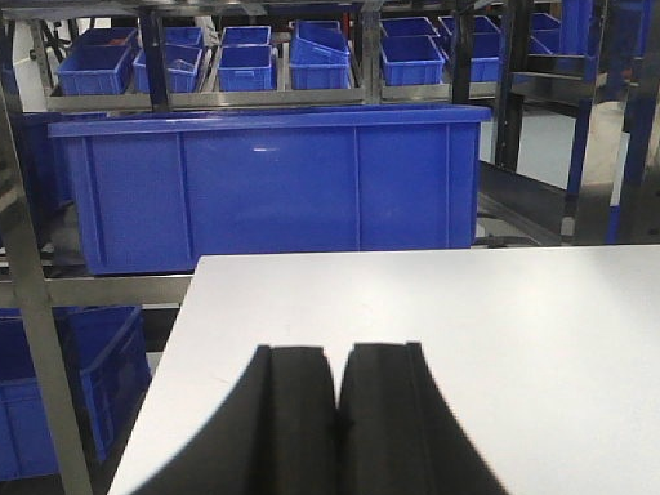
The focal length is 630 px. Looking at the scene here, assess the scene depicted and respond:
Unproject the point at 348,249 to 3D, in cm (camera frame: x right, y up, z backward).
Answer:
(2.1, -0.2, -71.7)

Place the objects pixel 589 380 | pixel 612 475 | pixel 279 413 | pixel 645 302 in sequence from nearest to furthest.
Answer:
pixel 279 413 < pixel 612 475 < pixel 589 380 < pixel 645 302

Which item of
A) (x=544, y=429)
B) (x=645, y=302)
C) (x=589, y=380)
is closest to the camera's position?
(x=544, y=429)

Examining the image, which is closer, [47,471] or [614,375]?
[614,375]

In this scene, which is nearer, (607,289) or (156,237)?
(607,289)

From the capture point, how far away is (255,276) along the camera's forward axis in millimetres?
603

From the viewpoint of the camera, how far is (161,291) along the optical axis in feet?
2.430

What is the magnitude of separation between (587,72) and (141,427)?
570 mm

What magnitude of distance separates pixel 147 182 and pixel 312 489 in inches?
25.64

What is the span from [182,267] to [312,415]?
64.9 cm

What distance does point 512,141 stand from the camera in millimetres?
1387

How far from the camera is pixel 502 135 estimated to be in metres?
1.386

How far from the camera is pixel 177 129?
67.2 cm

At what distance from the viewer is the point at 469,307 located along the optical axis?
54.6cm

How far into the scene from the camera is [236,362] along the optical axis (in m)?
0.485

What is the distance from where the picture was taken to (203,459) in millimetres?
82

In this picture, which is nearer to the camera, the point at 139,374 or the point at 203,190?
the point at 203,190

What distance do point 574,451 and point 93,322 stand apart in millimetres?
1004

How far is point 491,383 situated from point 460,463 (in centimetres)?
38.9

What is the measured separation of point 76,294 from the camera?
75.4 cm

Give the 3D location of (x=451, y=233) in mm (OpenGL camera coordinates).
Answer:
(137, 15, -716)

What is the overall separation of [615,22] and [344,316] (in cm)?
41.0

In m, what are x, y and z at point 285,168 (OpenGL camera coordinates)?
(-0.048, 0.086, -0.690)
